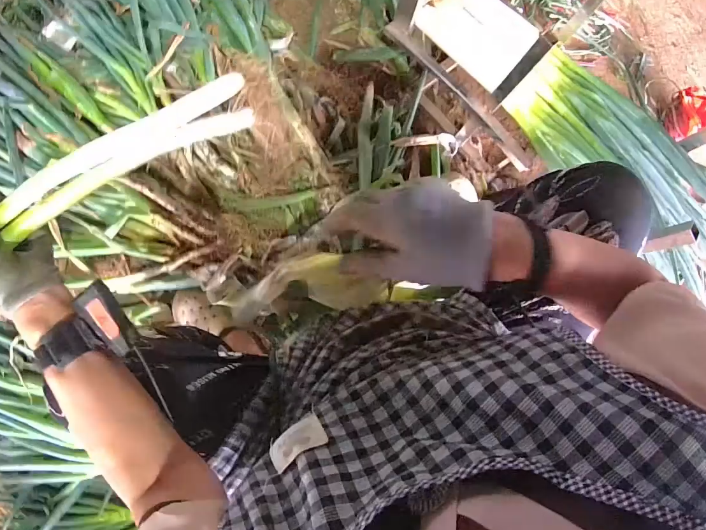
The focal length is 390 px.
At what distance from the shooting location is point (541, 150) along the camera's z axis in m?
0.663

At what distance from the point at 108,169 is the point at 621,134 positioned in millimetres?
888

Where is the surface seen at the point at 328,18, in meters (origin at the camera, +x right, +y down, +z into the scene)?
(-0.039, -0.625, 0.854)

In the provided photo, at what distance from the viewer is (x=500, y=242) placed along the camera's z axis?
278 millimetres

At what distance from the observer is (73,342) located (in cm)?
28.0

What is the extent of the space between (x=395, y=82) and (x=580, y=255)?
714 millimetres

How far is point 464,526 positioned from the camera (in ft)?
0.539

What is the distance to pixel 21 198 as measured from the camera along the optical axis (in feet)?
0.889

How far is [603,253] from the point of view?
302 millimetres

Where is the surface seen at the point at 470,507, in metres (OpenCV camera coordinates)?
(0.068, 0.127, 0.172)

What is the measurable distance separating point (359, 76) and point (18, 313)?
84.4 centimetres

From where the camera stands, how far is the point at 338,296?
0.643 meters

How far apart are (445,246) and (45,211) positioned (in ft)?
1.205

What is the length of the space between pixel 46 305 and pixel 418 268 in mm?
322

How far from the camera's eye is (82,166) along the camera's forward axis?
295 mm

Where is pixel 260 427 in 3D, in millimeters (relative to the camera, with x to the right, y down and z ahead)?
(-94, 177, 389)

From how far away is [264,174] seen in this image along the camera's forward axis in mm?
733
